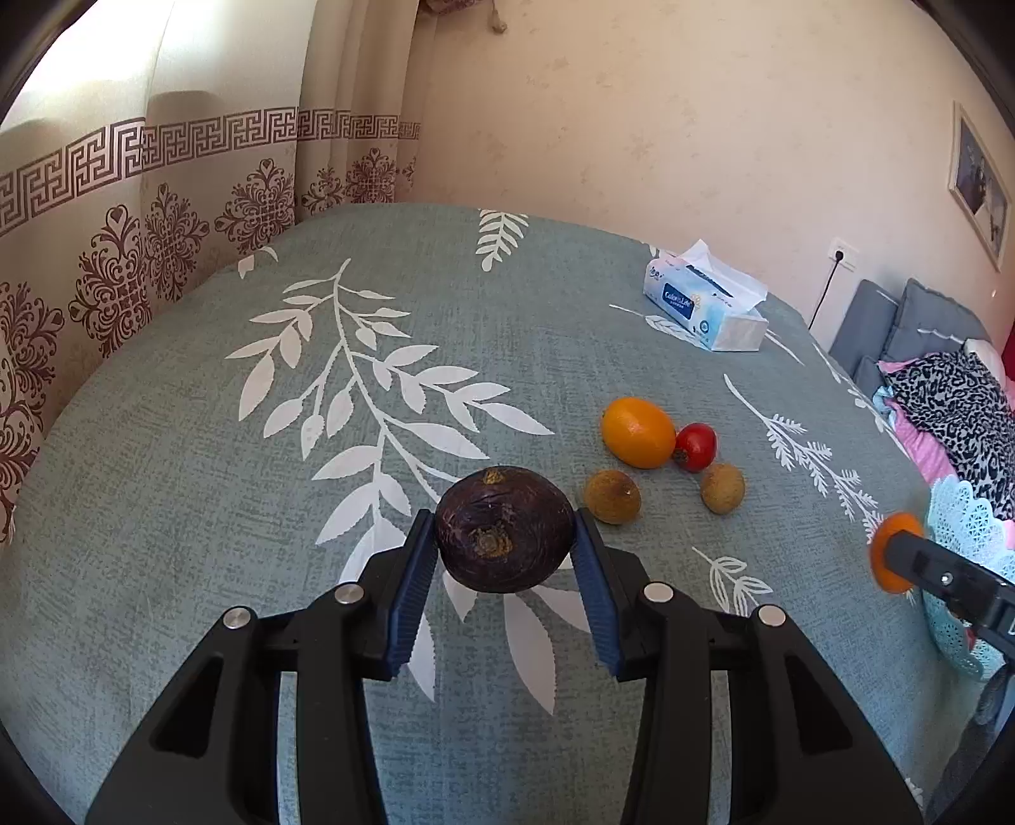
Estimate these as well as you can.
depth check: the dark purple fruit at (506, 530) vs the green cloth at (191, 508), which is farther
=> It's the green cloth.
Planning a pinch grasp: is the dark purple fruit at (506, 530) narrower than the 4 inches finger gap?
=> yes
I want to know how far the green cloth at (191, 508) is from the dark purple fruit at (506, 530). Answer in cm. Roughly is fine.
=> Best guess: 15 centimeters.
